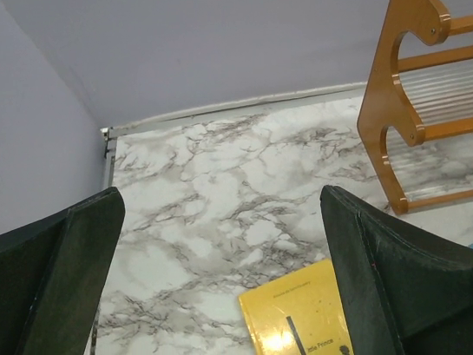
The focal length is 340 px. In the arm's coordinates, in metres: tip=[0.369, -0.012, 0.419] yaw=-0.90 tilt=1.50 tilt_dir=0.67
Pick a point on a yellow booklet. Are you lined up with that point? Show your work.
Yellow booklet: pixel (293, 313)
Where the gripper would land, going straight down: (265, 330)
Error right in the picture ≈ 0.041 m
Error up in the picture ≈ 0.020 m
Picture right, in the arm's axes = (cos(yaw), sin(yaw)) = (cos(-0.90), sin(-0.90)) = (0.622, -0.783)
Picture up, in the arm's axes = (-sin(yaw), cos(yaw)) = (0.783, 0.622)
Move = error right * picture right + error up * picture up = 0.041 * (0.622, -0.783) + 0.020 * (0.783, 0.622) = (0.041, -0.020) m
Target = tip + move = (0.369, -0.012) + (0.041, -0.020) = (0.410, -0.032) m
Distance to move = sqrt(0.041^2 + (-0.020)^2) = 0.046 m
Lined up (within 0.02 m)? 0.046 >= 0.02, so no
